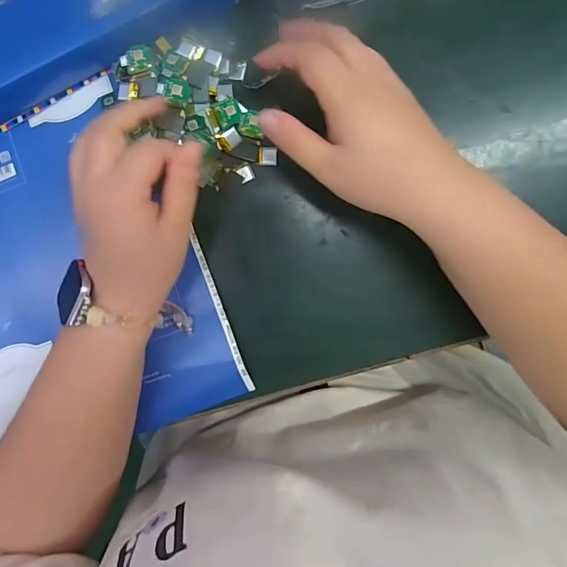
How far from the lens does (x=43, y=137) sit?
0.323 metres

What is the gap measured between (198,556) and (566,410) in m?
0.229

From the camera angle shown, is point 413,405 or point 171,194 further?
point 413,405

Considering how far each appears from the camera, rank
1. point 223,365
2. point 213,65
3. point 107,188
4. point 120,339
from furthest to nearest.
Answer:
point 223,365 > point 213,65 > point 120,339 > point 107,188

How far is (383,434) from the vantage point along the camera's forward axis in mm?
322

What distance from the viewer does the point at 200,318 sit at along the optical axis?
0.343 meters

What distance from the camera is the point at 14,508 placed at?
0.909 feet

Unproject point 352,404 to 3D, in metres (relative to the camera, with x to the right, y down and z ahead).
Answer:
(0.047, 0.085, 0.374)

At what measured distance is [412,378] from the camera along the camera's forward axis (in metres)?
0.424

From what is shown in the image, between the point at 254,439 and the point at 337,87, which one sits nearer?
the point at 337,87

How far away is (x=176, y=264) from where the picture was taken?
0.278 m

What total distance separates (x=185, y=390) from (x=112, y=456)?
6.8 cm

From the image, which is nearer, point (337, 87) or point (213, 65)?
point (337, 87)

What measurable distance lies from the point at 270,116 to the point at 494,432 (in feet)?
0.807

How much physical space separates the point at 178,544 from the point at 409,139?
0.242 meters

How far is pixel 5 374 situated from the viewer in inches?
13.54

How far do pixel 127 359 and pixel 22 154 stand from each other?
19.5 centimetres

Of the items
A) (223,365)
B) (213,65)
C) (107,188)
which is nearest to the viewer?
(107,188)

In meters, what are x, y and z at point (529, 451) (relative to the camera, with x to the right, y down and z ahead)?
(0.142, 0.093, 0.319)

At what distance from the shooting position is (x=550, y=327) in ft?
0.957

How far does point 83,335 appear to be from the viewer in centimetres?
26.8

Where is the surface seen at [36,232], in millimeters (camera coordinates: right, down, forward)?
(-206, -42, 333)

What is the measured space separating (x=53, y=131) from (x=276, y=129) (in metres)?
0.204
